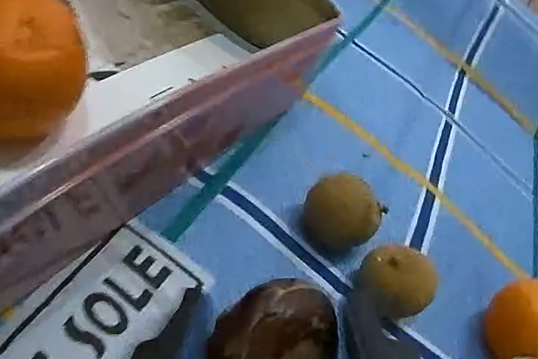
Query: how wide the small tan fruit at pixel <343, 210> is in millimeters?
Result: 27
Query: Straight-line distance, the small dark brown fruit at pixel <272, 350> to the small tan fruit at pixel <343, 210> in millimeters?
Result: 64
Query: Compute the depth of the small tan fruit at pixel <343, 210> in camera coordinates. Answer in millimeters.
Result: 154
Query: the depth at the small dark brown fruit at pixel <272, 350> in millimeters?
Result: 102
